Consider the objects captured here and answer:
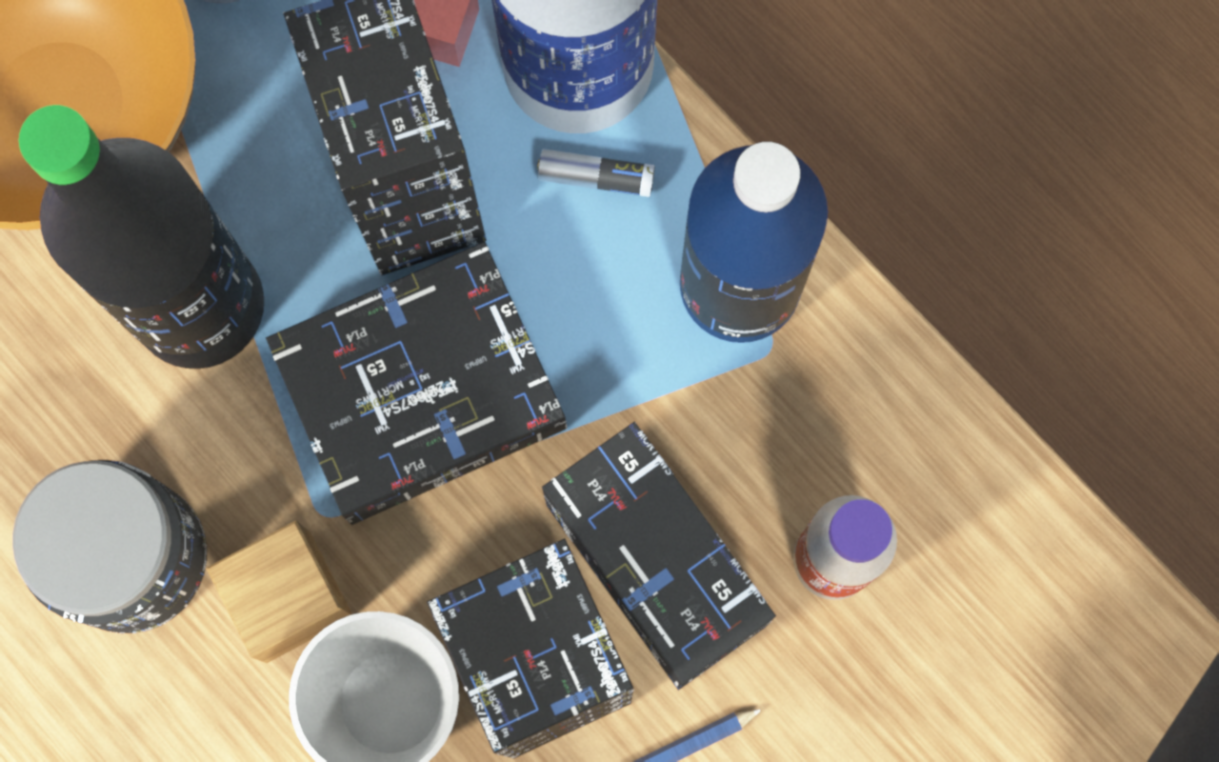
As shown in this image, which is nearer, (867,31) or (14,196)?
(14,196)

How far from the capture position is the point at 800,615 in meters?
1.12

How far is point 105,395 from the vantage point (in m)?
1.15

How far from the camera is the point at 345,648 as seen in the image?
42.43 inches

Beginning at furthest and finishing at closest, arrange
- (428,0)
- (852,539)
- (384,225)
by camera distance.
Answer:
(428,0), (384,225), (852,539)

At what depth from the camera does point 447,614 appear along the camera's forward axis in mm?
937

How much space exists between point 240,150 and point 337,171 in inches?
7.92

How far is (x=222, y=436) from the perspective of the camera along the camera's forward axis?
3.755 feet

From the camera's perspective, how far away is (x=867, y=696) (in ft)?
3.66

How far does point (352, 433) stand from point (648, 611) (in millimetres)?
190

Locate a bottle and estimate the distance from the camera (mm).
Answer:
(750, 241), 987 mm

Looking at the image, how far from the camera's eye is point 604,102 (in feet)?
3.71

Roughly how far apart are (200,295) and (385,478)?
14.4cm

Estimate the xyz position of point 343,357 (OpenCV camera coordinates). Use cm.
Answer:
(-14.5, -1.3, 110.9)

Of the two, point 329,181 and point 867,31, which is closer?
point 329,181

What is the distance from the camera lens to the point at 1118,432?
1.80 m

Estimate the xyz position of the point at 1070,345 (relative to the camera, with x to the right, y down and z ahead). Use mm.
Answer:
(410, -32, 1815)
